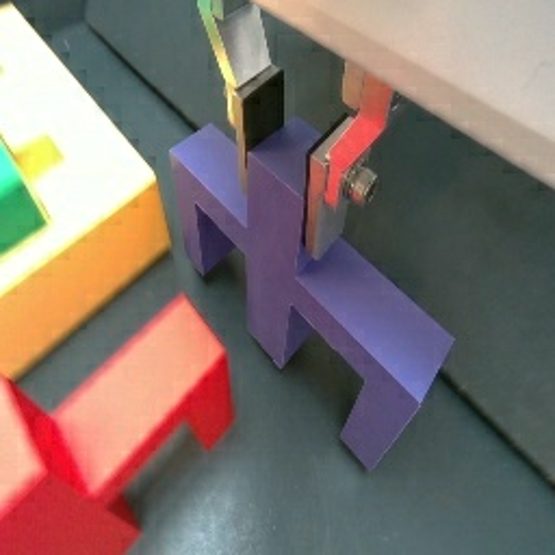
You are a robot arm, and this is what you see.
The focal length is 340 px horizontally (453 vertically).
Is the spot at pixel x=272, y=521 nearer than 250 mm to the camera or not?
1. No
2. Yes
2.
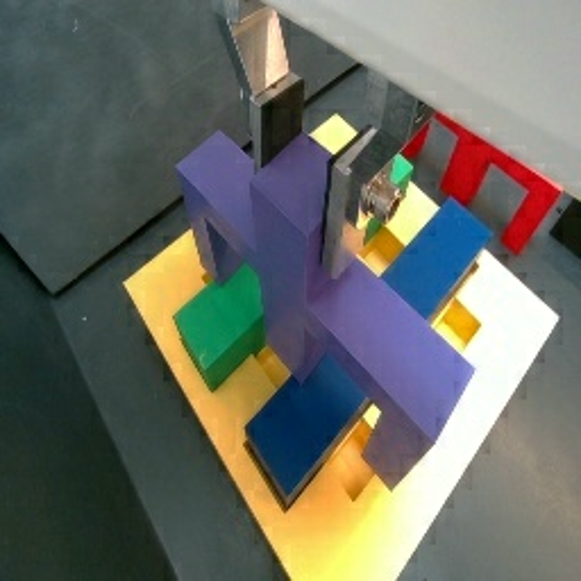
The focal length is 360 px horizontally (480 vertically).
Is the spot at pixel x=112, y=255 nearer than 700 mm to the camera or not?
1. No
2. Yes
2.
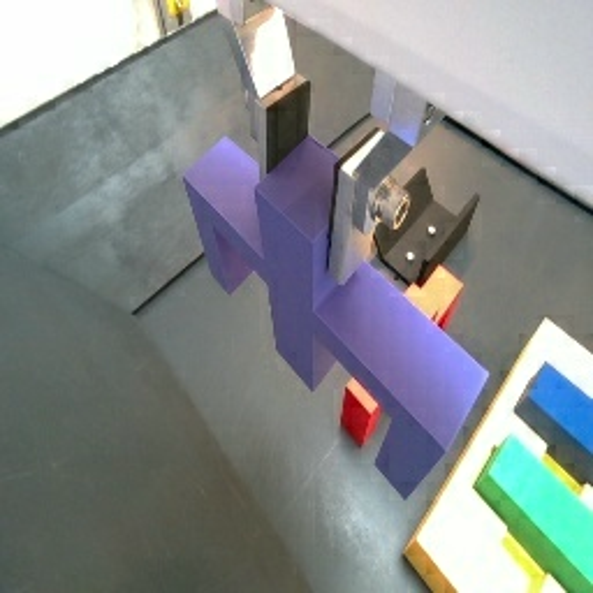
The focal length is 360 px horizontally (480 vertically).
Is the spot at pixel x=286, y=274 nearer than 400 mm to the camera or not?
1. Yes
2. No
1.
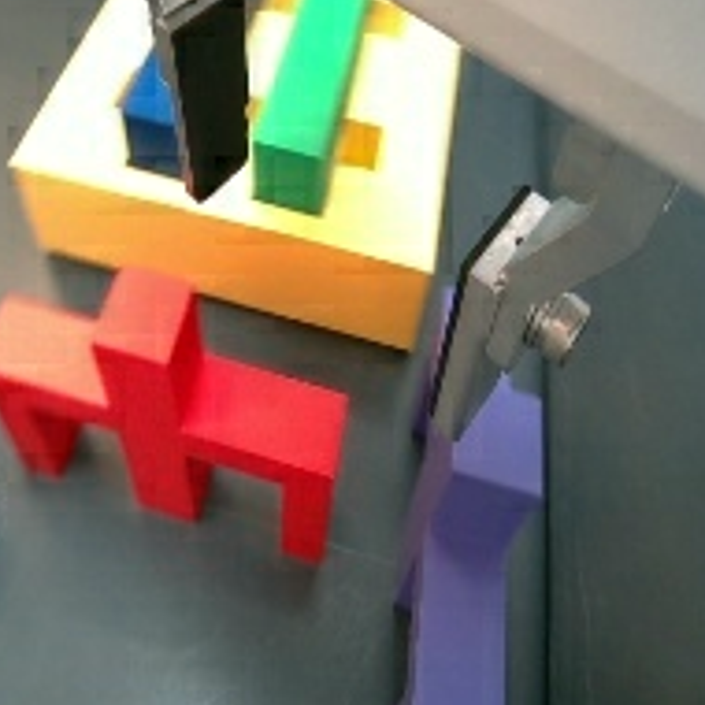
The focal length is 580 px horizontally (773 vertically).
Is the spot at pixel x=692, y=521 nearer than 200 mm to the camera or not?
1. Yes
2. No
2.
